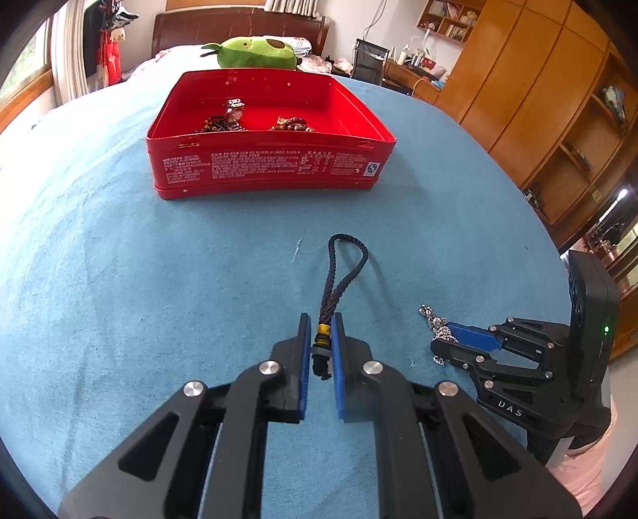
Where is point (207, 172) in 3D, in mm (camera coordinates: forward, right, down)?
(191, -100, -80)

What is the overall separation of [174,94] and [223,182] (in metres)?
0.162

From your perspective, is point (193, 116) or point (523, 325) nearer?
point (523, 325)

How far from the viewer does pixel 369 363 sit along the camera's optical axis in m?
0.080

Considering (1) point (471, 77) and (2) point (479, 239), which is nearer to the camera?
(2) point (479, 239)

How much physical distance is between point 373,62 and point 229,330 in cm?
238.3

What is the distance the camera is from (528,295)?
0.901 feet

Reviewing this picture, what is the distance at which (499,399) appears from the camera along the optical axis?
10.8cm

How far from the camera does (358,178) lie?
10.17 inches

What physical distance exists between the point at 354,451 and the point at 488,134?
6.530 feet

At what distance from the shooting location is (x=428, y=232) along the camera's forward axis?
0.267m

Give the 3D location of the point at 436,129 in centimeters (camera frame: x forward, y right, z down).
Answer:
(51.7, 30.2, -34.7)

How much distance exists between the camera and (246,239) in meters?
0.196

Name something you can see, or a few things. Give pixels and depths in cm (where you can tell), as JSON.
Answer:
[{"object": "open red metal tin", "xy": [271, 168], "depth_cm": 21.2}, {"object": "dark braided cord charm", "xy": [339, 276]}]

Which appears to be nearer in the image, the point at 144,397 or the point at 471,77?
the point at 144,397

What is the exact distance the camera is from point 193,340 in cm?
14.3

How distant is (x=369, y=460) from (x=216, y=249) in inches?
7.78

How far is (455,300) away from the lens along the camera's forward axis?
0.223 m
